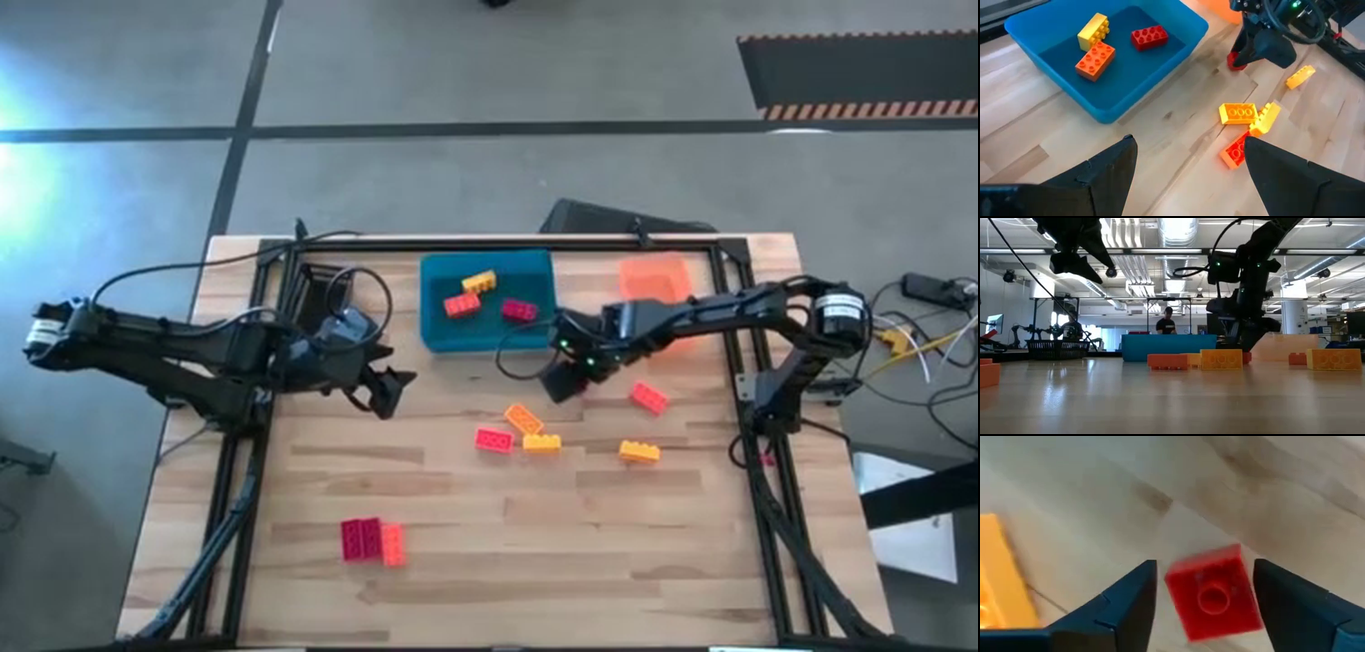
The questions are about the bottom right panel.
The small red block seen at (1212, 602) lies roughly 0.011 m from the fingertips.
